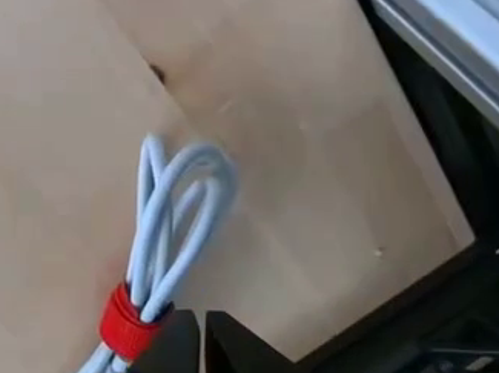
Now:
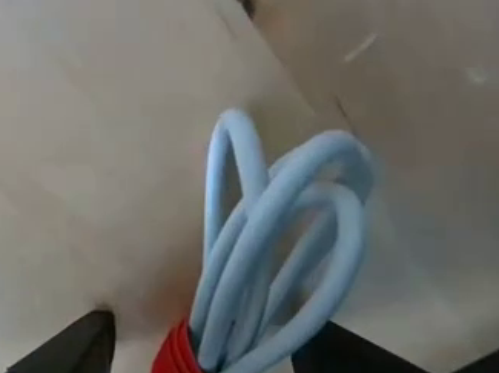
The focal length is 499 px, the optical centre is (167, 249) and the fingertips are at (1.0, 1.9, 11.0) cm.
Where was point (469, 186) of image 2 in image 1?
[308, 197]
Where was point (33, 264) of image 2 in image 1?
[22, 238]
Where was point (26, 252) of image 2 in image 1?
[19, 229]
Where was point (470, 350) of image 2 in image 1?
[334, 319]
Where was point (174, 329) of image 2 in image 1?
[115, 289]
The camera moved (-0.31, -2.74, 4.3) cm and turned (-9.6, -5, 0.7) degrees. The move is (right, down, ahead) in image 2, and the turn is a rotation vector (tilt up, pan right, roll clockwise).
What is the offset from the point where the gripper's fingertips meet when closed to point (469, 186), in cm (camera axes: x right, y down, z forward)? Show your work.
Same point in image 1: (308, 197)
Lens distortion: small
With the camera's turn undone = (308, 197) rotated by (9.6, 5, -0.7) degrees = (361, 105)
Shift in x = 361 - 469 = -108 px
Pixels from centre = 361 - 167 = 194 px
Depth = (focal length * move right - pixels from centre * move ahead) / shift = (499 * (-0.31) - 194 * 4.3) / (-108) = (-154.69 - 834.2) / (-108) = -988.89 / (-108) = 9.2 cm
Right of the camera = (x - centre x) * depth / focal length = (469 - 167) * 9.2 / 499 = 5.6 cm
Down from the camera = (y - centre y) * depth / focal length = (186 - 249) * 9.2 / 499 = -1.2 cm
Offset = (right, down, depth) - fingertips = (5.6, -1.2, 9.2) - (1.0, 1.9, 11.0) = (4.6, -3.1, -1.8) cm
Between the fingers? no
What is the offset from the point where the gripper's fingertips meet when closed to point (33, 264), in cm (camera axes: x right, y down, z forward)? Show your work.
Same point in image 1: (22, 238)
Lens distortion: small
With the camera's turn undone = (22, 238) rotated by (9.6, 5, -0.7) degrees = (66, 156)
Shift in y = 156 - 264 = -108 px
Pixels from centre = 156 - 249 = -93 px
Depth = (focal length * move down - pixels from centre * move ahead) / shift = (499 * (-2.74) - (-93) * 4.3) / (-108) = (-1367.26 - (-399.9)) / (-108) = -967.36 / (-108) = 9.0 cm
Right of the camera = (x - centre x) * depth / focal length = (33 - 167) * 9.0 / 499 = -2.4 cm
Down from the camera = (y - centre y) * depth / focal length = (264 - 249) * 9.0 / 499 = 0.3 cm
Offset = (right, down, depth) - fingertips = (-2.4, 0.3, 9.0) - (1.0, 1.9, 11.0) = (-3.4, -1.6, -2.0) cm
Between the fingers? no
